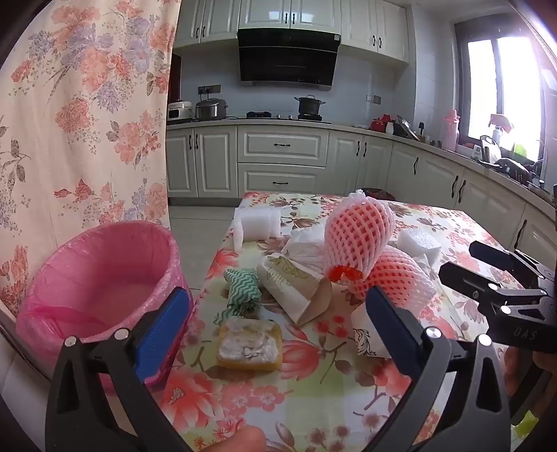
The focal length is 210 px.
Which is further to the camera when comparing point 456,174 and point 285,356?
point 456,174

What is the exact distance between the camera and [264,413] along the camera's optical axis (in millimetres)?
143

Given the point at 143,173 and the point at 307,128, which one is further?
the point at 307,128

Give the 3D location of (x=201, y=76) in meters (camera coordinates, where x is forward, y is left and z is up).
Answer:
(1.766, 0.809, 1.634)

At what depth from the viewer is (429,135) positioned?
148.2 cm

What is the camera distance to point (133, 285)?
323 millimetres

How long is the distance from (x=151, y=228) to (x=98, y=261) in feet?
0.444

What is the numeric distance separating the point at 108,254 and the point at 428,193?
1.544 metres

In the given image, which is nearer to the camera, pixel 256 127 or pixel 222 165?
pixel 256 127

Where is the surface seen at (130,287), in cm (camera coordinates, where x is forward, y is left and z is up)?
(32.0, 27.0, -10.8)

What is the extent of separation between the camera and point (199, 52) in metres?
1.614

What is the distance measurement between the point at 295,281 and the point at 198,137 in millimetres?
1723

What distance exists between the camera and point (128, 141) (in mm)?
423

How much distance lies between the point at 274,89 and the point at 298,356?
7.383ft

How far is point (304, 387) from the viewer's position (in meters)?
0.168

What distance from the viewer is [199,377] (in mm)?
169

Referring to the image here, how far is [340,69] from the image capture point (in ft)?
5.556
